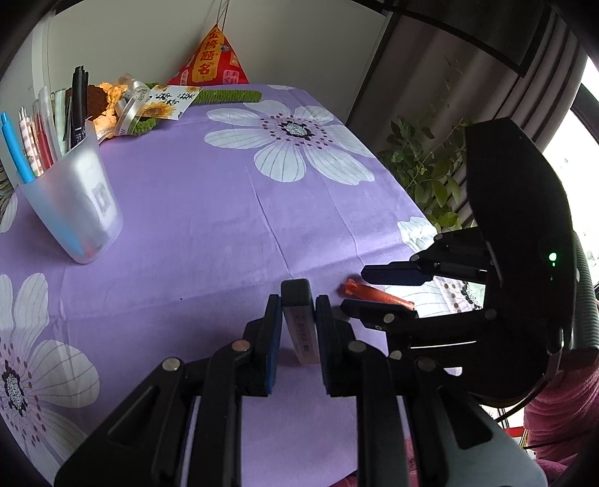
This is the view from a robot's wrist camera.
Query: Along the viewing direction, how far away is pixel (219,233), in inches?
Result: Around 7.1in
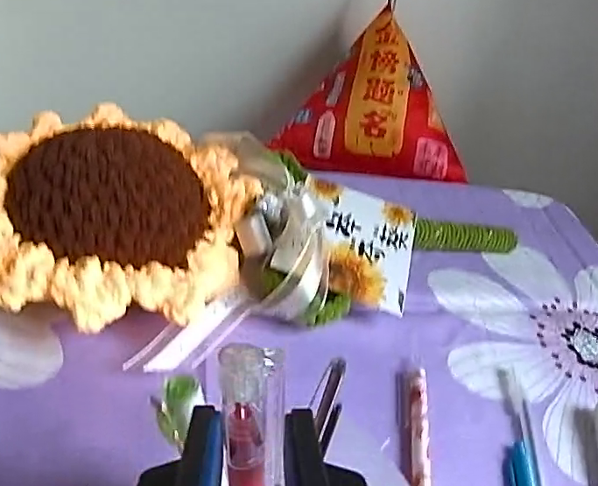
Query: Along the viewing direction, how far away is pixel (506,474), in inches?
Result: Around 10.7in
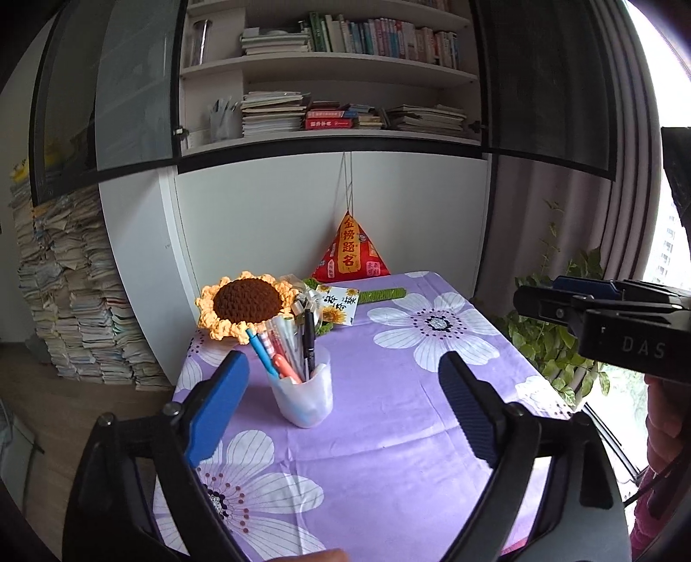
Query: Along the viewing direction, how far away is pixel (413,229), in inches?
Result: Around 33.6in
